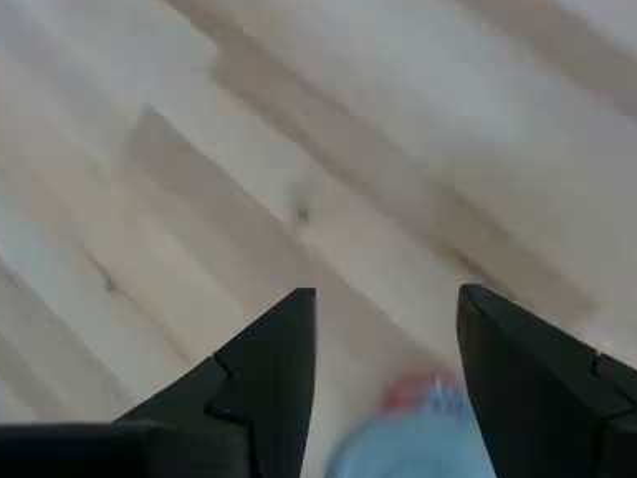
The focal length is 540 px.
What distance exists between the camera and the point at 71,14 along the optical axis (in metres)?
0.263

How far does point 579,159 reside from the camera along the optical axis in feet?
0.593

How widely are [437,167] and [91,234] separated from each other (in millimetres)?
183

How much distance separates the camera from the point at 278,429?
0.073 m

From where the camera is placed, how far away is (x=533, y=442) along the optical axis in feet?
0.239

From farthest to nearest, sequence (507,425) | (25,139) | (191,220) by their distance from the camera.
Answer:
1. (25,139)
2. (191,220)
3. (507,425)

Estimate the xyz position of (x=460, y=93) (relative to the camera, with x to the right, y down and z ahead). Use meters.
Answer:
(0.052, -0.054, 0.194)

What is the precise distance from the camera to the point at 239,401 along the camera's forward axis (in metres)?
0.063

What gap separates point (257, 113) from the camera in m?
0.230

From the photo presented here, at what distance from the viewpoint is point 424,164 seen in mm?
204

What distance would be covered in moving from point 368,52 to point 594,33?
0.080 metres

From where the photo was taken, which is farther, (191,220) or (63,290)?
(63,290)

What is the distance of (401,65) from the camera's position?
201 millimetres

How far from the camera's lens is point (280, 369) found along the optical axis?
7.3 centimetres

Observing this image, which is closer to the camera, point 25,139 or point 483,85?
point 483,85

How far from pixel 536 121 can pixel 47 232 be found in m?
0.253

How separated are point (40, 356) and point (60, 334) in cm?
2.4

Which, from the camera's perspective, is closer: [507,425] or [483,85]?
[507,425]

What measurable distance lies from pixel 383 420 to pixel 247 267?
0.091 meters

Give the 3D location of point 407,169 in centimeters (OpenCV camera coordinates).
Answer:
(3.5, -2.7, 20.8)

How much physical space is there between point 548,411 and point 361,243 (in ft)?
0.509

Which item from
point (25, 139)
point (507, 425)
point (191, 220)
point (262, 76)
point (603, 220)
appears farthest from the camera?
point (25, 139)

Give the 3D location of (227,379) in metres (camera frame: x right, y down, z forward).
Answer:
(-0.011, 0.017, 0.068)
